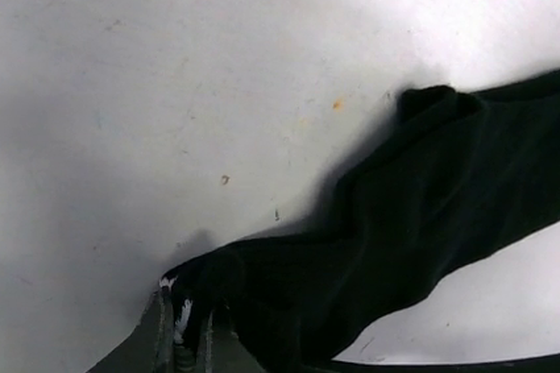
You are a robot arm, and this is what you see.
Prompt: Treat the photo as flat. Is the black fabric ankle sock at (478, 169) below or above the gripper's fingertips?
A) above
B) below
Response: A

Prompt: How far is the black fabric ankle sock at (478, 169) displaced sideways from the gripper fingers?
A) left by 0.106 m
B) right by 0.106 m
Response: B

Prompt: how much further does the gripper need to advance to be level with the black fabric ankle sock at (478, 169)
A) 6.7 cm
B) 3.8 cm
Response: A

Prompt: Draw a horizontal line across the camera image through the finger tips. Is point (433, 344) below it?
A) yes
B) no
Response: A

